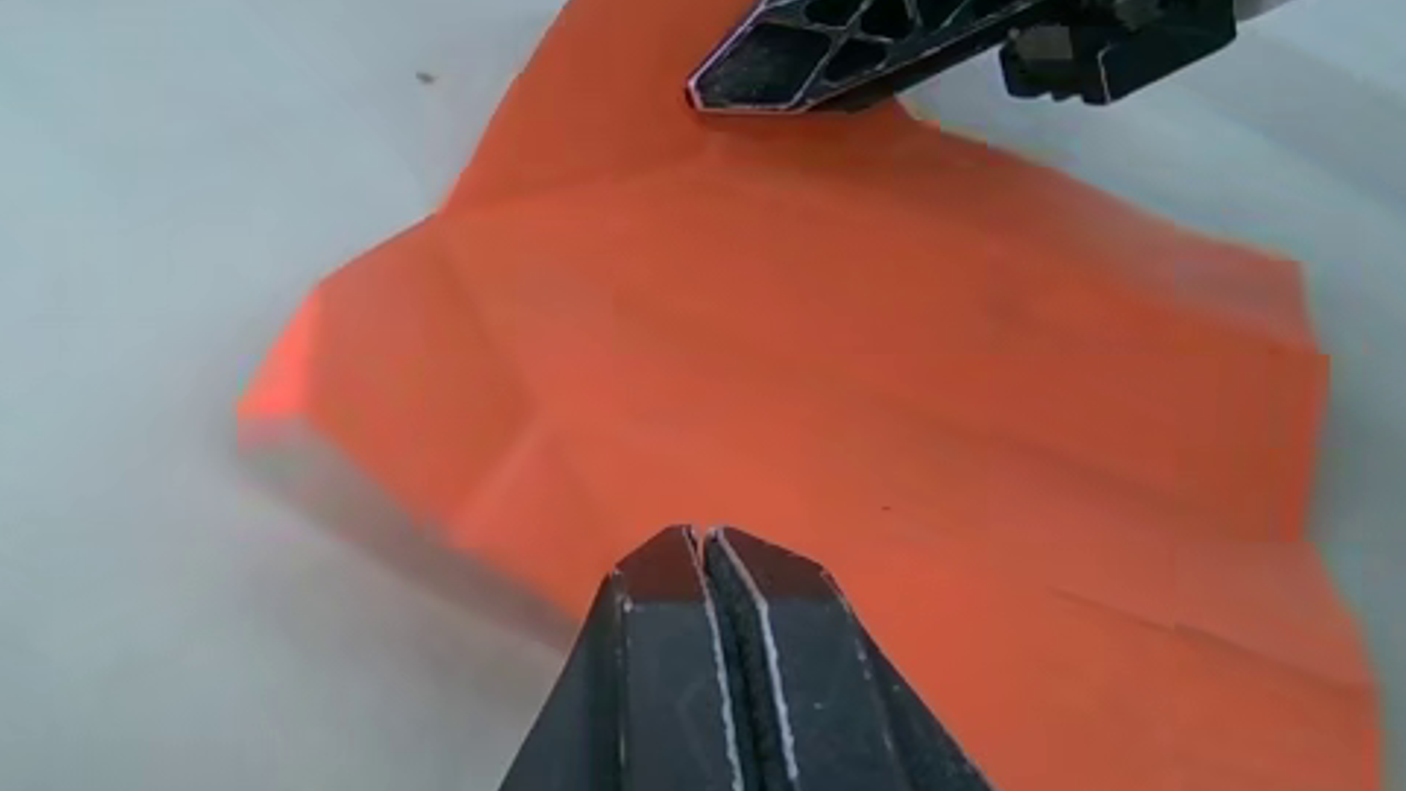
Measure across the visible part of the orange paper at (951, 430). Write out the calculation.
True size ≈ 14.5 cm
Endpoints: (469, 169), (1360, 652)
Apparent size = sqrt((1360 - 469)^2 + (652 - 169)^2) = 1013 px
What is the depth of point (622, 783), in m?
0.064
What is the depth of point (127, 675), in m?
0.129
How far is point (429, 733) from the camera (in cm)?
12.6
